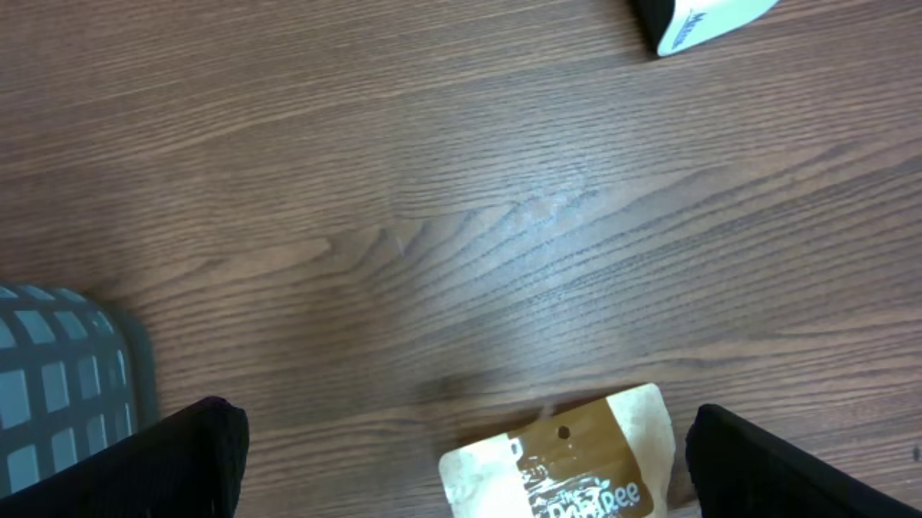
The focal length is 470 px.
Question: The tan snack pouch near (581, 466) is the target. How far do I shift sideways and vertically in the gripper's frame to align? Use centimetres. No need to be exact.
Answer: Right: 7 centimetres; down: 15 centimetres

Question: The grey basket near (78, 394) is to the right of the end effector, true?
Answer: No

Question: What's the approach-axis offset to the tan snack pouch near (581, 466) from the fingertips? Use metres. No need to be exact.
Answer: 0.12 metres

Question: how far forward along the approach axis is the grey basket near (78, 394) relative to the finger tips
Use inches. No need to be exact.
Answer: 4 inches

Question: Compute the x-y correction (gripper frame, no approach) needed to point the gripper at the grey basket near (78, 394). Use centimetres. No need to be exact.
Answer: Left: 19 centimetres; down: 9 centimetres

